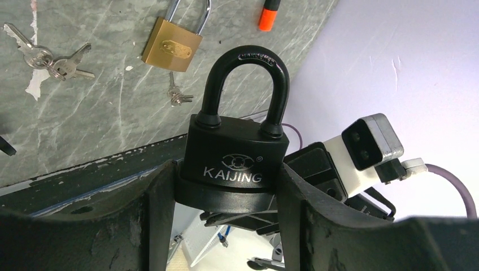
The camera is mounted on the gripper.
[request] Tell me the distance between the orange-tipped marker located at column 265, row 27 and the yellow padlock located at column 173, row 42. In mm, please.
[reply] 181 mm
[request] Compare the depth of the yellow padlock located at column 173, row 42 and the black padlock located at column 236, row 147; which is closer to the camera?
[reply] the black padlock
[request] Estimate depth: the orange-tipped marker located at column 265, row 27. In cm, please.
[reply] 38.9 cm
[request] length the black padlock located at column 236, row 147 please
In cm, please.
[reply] 8.5 cm
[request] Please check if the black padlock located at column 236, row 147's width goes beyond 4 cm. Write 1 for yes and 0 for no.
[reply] 1
